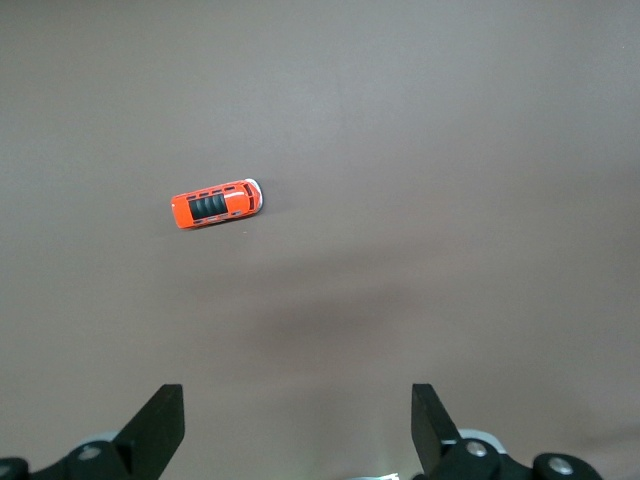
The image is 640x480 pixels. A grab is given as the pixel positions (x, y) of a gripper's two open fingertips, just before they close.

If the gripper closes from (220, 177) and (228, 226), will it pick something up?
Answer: Yes

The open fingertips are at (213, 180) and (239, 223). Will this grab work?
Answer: Yes

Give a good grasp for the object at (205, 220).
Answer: [[214, 179], [226, 225]]

